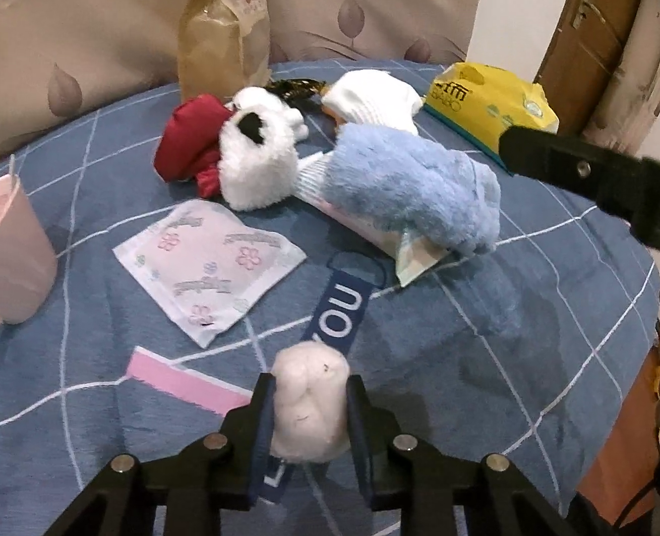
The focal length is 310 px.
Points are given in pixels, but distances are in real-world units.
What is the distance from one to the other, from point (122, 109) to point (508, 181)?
0.487 meters

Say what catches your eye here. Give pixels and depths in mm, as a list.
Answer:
- tablecloth (491,355): 169 mm
- white cotton wad (310,400): 102 mm

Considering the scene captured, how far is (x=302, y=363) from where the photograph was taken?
111 mm

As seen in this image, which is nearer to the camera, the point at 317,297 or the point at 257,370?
the point at 257,370

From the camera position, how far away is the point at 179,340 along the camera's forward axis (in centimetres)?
15.2

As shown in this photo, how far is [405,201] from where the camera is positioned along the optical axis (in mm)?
160

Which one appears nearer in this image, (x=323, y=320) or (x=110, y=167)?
(x=323, y=320)

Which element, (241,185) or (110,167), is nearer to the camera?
(241,185)

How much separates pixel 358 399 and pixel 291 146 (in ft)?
0.473

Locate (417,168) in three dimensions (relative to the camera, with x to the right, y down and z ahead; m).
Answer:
(0.049, -0.056, 0.162)

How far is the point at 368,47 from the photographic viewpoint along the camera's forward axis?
45.1cm

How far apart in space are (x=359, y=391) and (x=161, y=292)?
0.420 ft

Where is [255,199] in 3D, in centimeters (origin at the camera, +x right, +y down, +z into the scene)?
(-4.9, -4.6, 19.9)

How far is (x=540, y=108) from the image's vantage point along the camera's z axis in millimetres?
254

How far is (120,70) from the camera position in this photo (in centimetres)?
28.9

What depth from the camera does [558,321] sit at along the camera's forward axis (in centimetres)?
19.3

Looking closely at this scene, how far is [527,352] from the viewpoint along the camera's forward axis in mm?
172

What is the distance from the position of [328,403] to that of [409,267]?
10.4cm
